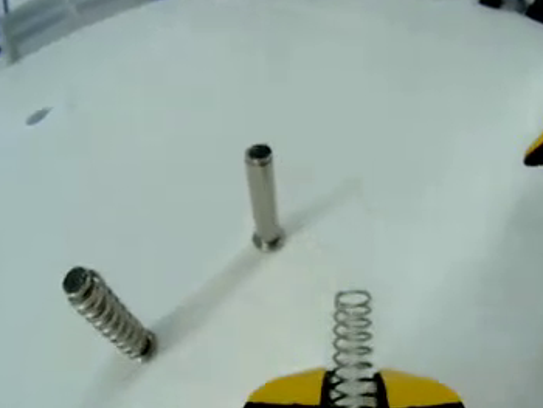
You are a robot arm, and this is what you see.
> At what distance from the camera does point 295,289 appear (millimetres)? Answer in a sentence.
In camera coordinates, point 295,289 has a depth of 150 mm.
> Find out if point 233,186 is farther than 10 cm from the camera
Yes.
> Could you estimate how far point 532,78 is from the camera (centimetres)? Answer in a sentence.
Point 532,78 has a depth from the camera of 35.1 cm.
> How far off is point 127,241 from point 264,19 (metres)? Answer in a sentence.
Taking depth into account, point 264,19 and point 127,241 are 0.467 m apart.
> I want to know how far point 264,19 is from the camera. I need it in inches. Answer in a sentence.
The range from the camera to point 264,19 is 19.7 in.
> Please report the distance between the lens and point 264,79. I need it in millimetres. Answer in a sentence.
From where the picture was taken, point 264,79 is about 313 mm away.
